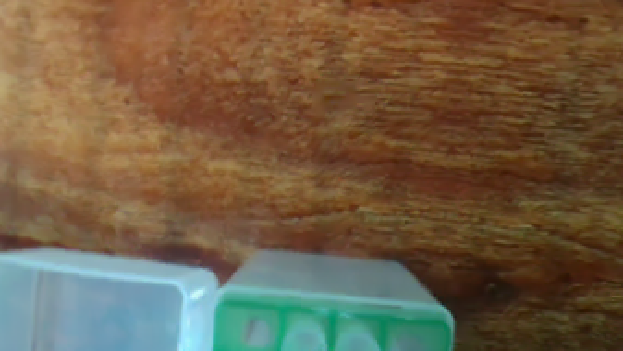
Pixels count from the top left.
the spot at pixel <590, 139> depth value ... 0.424 meters.
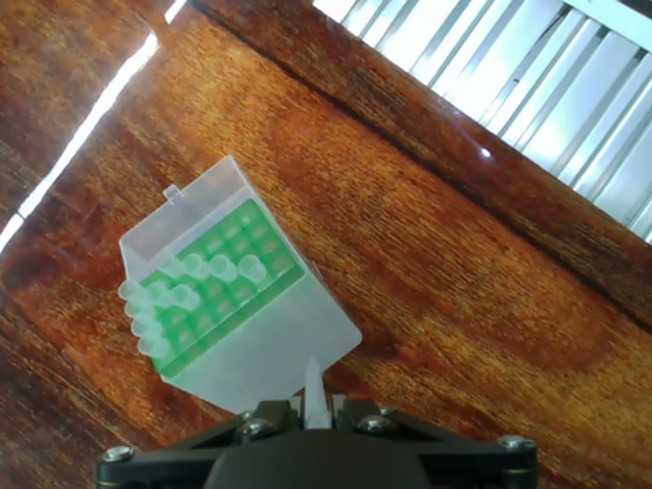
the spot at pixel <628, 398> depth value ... 0.556 meters.
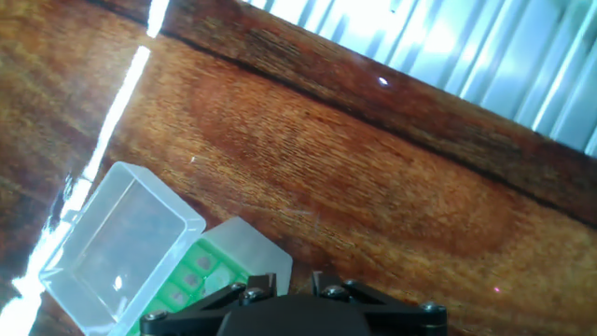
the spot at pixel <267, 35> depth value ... 0.445 meters.
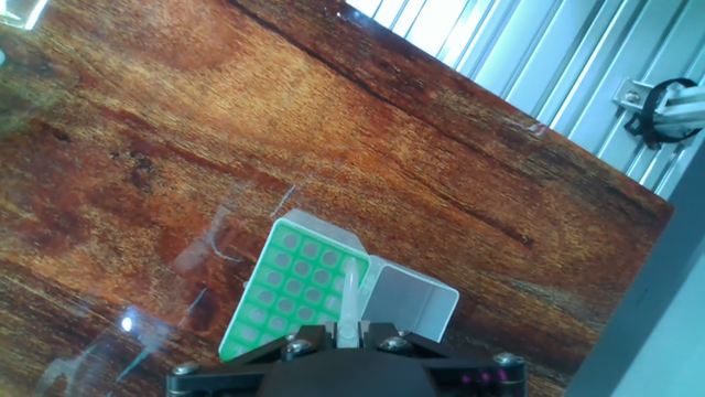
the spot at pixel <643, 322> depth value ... 0.684 meters.
